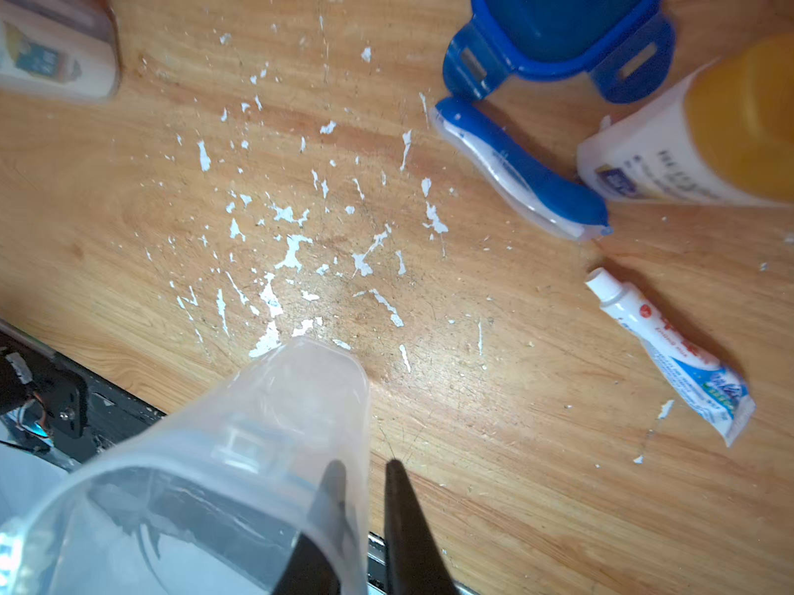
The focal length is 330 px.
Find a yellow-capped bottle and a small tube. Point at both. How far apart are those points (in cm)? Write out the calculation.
Yellow-capped bottle: pixel (745, 137), depth ~ 7.0 cm
Small tube: pixel (708, 385), depth ~ 16.7 cm
Gap across the image ~ 11.9 cm
Depth gap = 16.7 - 7.0 = 9.7 cm
Total distance = sqrt(gap across the image**2 + depth gap**2) = sqrt(11.9**2 + 9.7**2) = 15.4 cm
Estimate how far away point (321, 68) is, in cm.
20.7
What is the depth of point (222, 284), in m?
0.268
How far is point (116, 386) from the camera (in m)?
0.341
